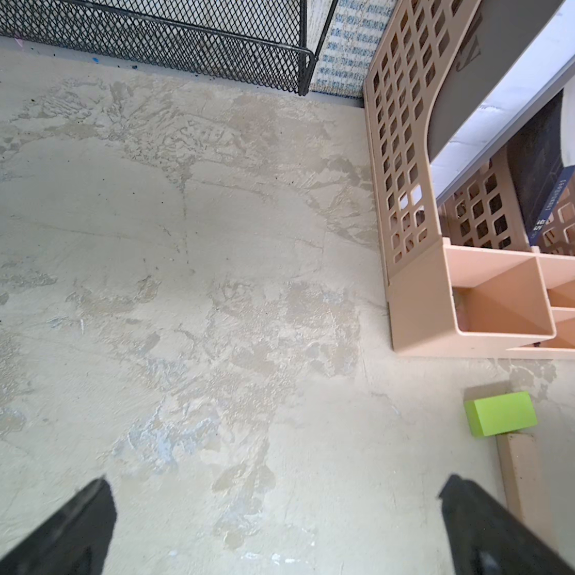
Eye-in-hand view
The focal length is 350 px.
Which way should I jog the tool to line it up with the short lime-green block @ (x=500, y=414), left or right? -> Pretty sure it's right.
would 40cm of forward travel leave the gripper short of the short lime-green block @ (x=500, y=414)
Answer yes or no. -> No.
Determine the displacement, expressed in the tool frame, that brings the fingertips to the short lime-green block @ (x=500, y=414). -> You'd move 19.1cm to the right, 13.7cm down and 17.4cm forward.
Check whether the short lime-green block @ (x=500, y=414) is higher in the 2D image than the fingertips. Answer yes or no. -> Yes.
